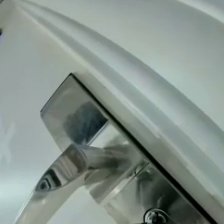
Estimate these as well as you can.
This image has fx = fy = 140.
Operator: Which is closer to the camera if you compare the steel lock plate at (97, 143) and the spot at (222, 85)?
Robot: spot at (222, 85)
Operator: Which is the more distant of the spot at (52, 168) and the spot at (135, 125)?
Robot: spot at (135, 125)
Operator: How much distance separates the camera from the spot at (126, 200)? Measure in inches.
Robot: 4.3
